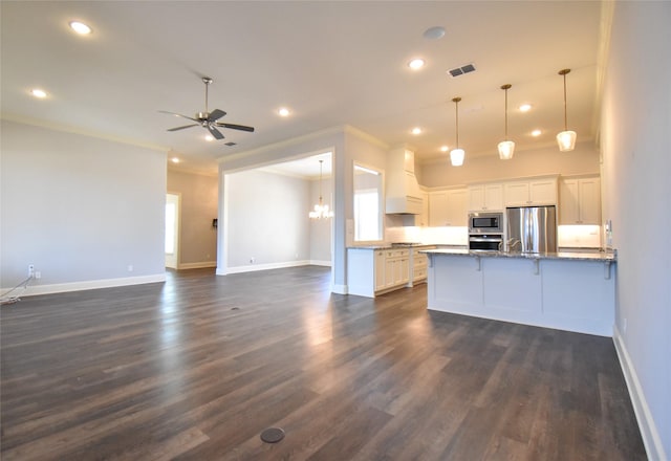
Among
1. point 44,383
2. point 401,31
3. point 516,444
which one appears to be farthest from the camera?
point 401,31

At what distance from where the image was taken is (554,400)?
86.0 inches

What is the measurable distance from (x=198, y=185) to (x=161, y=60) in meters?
7.15

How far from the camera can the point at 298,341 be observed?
3.37m

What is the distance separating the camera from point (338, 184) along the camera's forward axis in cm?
612

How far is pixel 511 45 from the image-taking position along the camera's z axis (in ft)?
11.4

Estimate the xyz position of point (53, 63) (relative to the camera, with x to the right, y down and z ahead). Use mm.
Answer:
(-3488, -2072, 3887)

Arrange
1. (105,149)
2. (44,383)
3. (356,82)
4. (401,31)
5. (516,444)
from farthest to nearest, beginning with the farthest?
(105,149) → (356,82) → (401,31) → (44,383) → (516,444)

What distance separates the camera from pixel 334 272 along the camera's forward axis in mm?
6180

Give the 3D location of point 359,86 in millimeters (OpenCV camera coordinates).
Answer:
(335, -2048, 4457)

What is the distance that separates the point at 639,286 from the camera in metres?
2.11

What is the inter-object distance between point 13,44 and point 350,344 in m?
4.98

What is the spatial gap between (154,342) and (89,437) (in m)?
1.65

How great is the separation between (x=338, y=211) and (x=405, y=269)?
1.97 meters

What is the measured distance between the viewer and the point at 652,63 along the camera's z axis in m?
1.59

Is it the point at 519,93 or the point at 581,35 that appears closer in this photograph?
the point at 581,35

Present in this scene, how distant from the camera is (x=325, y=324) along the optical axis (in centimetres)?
400

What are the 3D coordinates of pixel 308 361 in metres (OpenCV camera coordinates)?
(-0.24, 1.19, 2.83)

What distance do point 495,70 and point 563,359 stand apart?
343 centimetres

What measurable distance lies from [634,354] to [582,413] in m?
0.67

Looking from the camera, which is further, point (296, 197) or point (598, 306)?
point (296, 197)

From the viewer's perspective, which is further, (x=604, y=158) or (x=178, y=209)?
(x=178, y=209)

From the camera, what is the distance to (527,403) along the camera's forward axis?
7.04 ft
